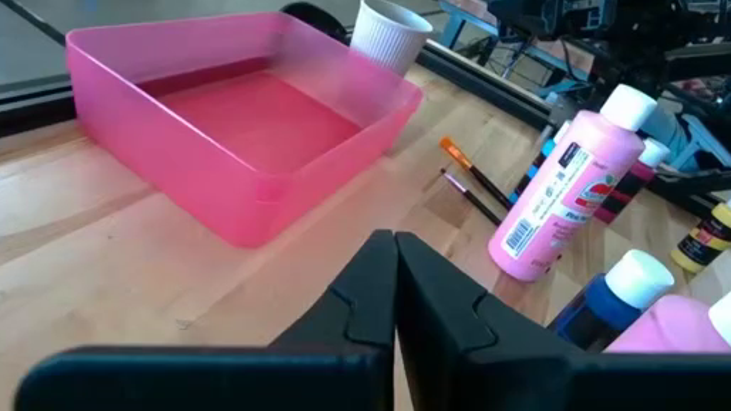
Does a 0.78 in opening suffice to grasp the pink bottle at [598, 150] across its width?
No.
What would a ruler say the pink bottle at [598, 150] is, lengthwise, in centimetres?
16.3 cm.
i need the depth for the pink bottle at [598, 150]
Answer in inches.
12.2 in.
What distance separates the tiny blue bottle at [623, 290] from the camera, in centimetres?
25.5 cm.
